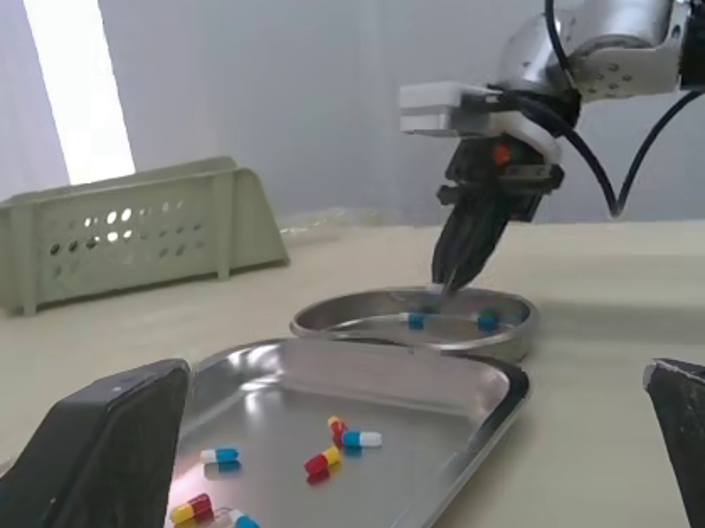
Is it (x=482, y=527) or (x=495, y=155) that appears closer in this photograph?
(x=482, y=527)

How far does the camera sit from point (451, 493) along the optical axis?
253 mm

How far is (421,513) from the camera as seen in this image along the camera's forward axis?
0.799ft

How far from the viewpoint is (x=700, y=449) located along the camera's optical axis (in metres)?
0.09

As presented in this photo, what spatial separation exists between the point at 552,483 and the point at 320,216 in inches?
27.00

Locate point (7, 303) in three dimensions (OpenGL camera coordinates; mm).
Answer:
(-379, -44, -730)

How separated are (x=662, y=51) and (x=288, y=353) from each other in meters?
0.29

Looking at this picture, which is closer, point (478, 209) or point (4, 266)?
point (478, 209)

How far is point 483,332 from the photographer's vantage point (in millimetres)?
463

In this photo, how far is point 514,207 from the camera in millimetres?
449

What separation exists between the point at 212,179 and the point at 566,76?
425 mm

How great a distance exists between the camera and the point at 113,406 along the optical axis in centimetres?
7.5

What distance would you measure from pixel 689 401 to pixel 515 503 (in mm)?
207

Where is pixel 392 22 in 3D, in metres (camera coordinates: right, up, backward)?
(0.058, 0.332, -0.940)

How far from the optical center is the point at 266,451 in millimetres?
352

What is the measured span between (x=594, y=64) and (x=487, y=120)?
0.07 meters

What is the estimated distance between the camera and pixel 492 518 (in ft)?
0.88

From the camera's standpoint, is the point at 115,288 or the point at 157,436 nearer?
the point at 157,436

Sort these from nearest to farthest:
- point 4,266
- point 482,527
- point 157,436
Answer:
point 157,436, point 482,527, point 4,266

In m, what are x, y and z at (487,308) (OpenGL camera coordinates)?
(0.098, -0.033, -0.474)

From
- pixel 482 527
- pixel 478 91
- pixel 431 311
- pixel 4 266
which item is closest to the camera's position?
pixel 482 527

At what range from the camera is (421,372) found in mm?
379

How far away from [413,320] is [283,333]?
0.11 m
